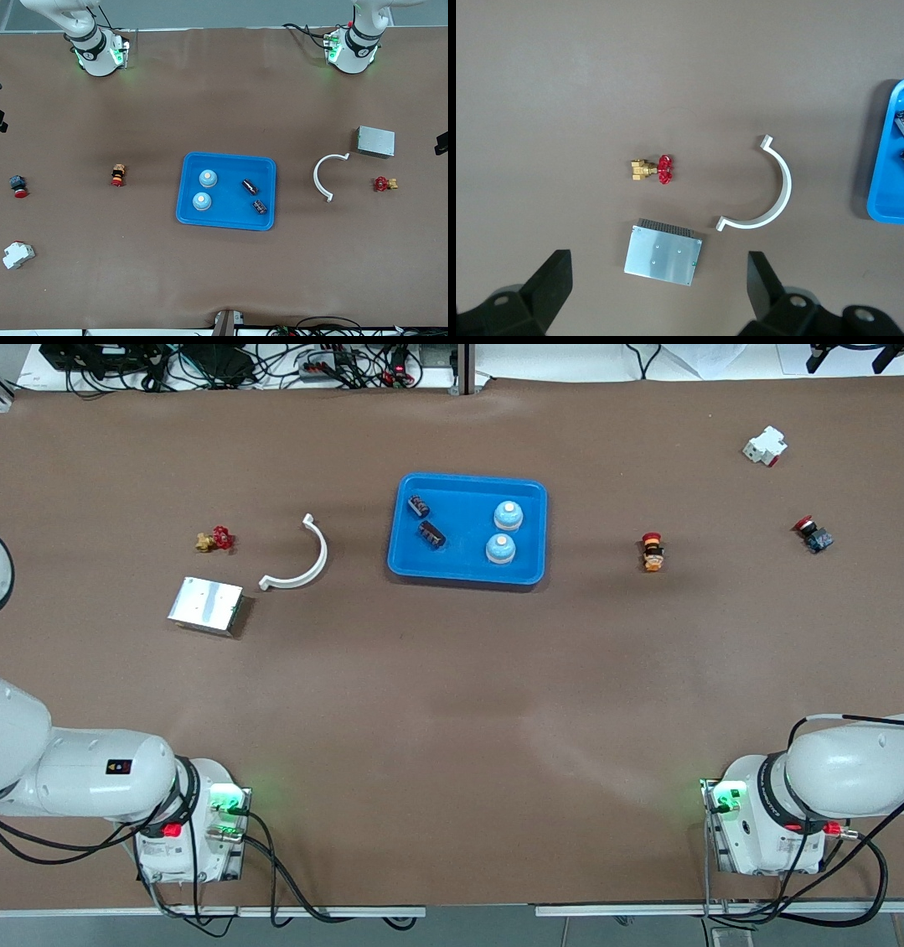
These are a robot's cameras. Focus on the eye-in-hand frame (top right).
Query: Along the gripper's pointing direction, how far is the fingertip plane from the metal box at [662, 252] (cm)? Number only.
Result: 37.5
